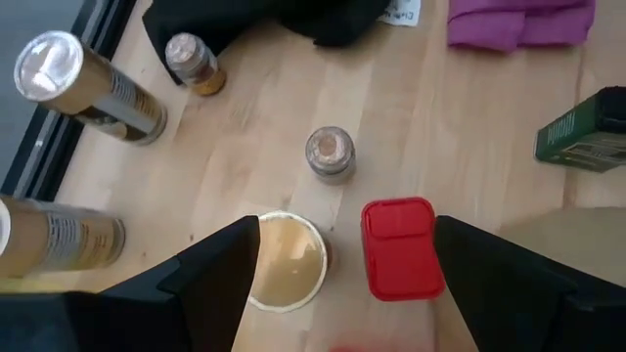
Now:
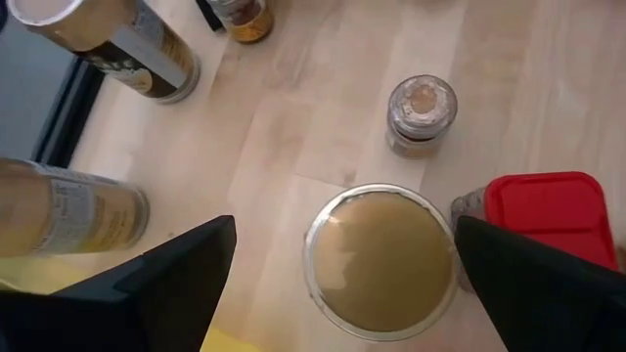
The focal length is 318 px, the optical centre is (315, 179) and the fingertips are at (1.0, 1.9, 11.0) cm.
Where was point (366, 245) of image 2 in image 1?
[274, 253]
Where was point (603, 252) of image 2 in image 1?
[431, 249]
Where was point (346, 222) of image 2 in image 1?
[262, 238]
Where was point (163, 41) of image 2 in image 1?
[135, 100]
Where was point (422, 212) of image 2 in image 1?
[304, 230]
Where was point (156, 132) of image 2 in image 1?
[131, 169]
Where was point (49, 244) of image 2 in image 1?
[44, 265]
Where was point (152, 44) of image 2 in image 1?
[126, 104]
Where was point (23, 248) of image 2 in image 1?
[25, 269]
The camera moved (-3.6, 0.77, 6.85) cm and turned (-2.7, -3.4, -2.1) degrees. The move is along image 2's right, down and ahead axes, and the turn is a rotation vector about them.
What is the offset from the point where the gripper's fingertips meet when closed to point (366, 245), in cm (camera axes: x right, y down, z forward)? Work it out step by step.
Same point in image 1: (274, 253)
Lens distortion: small
Corrected for the turn = (274, 253) rotated by (2.7, 3.4, 2.1) degrees = (291, 236)
Parallax in x = 291 − 366 = -75 px
Pixels from centre = 291 − 315 = -24 px
Depth = (focal length × move right − pixels from centre × move ahead) / parallax = (318 × (-3.6) − (-24) × 6.85) / (-75) = (-1144.8 − (-164.4)) / (-75) = -980.4 / (-75) = 13.1 cm
Right of the camera = (x − centre x) × depth / focal length = (366 − 315) × 13.1 / 318 = 2.1 cm
Down from the camera = (y − centre y) × depth / focal length = (245 − 179) × 13.1 / 318 = 2.7 cm
Offset = (right, down, depth) − fingertips = (2.1, 2.7, 13.1) − (1.0, 1.9, 11.0) = (1.1, 0.8, 2.1) cm
If I closed now, would that point be between the fingertips? no
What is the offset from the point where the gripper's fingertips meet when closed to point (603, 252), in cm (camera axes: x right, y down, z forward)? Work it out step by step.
Same point in image 1: (431, 249)
Lens distortion: small
Corrected for the turn = (431, 249) rotated by (2.7, 3.4, 2.1) degrees = (449, 239)
Parallax in x = 449 − 603 = -154 px
Pixels from centre = 449 − 315 = 134 px
Depth = (focal length × move right − pixels from centre × move ahead) / parallax = (318 × (-3.6) − 134 × 6.85) / (-154) = (-1144.8 − 917.9) / (-154) = -2062.7 / (-154) = 13.4 cm
Right of the camera ≈ 12.3 cm
Down from the camera ≈ 3.1 cm
Offset = (right, down, depth) − fingertips = (12.3, 3.1, 13.4) − (1.0, 1.9, 11.0) = (11.3, 1.2, 2.4) cm
If I closed now, would that point be between the fingertips? no
